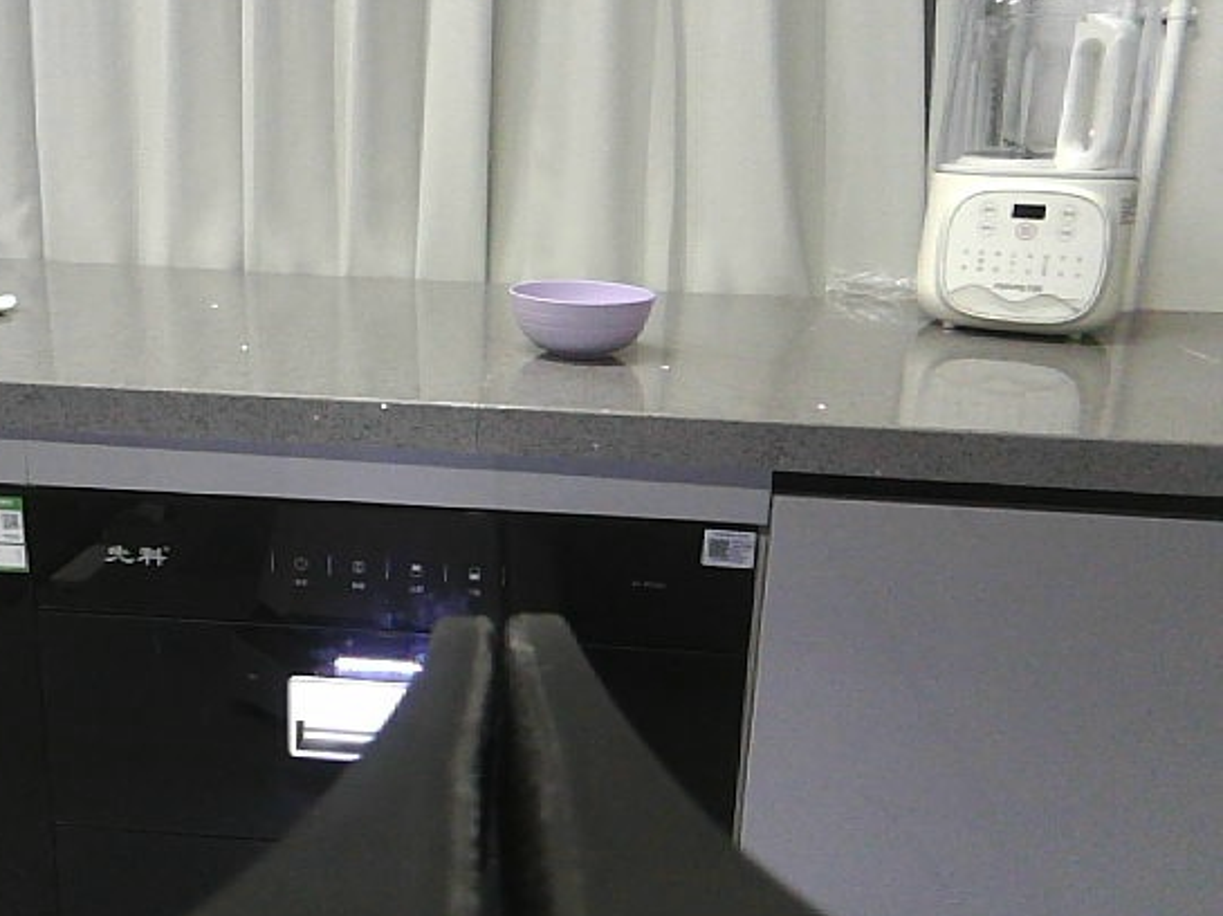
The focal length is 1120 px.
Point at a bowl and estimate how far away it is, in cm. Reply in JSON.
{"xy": [577, 319], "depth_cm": 96.5}
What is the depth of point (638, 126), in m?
1.408
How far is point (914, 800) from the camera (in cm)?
91.6
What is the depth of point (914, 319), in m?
1.277
